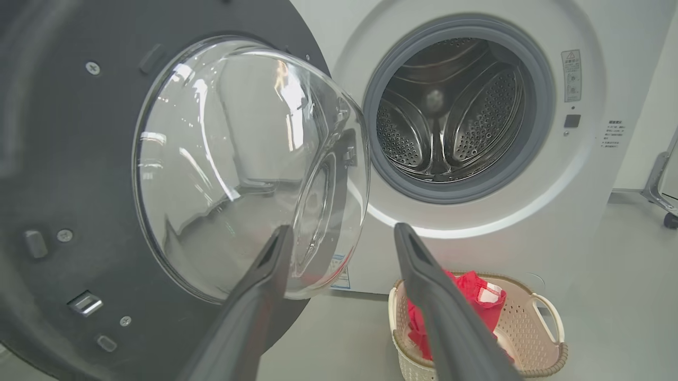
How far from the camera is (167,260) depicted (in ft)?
0.616

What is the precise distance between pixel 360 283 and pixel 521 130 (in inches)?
17.92

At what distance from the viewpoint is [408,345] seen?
439mm

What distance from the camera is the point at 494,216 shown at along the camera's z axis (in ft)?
1.696

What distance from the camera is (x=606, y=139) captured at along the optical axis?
1.308 feet

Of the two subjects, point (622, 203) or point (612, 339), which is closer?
point (612, 339)

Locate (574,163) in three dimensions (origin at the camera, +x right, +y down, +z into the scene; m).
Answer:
(0.409, -0.067, 0.438)

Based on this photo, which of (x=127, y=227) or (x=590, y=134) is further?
(x=590, y=134)

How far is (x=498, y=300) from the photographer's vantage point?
42.7cm

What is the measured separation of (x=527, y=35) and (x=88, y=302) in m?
0.584

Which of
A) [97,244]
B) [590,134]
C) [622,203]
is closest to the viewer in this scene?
[97,244]

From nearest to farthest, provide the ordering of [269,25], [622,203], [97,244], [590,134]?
1. [97,244]
2. [269,25]
3. [590,134]
4. [622,203]

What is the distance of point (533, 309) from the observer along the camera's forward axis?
0.441m

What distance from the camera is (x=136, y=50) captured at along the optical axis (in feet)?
0.514

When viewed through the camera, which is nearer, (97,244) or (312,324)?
(97,244)

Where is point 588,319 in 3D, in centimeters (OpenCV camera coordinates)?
(58.7, 27.9, 58.2)

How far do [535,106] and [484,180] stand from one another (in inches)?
5.87

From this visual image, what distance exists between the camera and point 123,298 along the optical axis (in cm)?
16.8

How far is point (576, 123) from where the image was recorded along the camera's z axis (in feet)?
1.354

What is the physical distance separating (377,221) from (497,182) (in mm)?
253

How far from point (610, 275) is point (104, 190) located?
108.5 centimetres

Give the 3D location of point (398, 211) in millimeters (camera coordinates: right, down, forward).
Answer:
(127, 21, 564)

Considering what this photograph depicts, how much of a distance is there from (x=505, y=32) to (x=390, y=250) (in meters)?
0.440
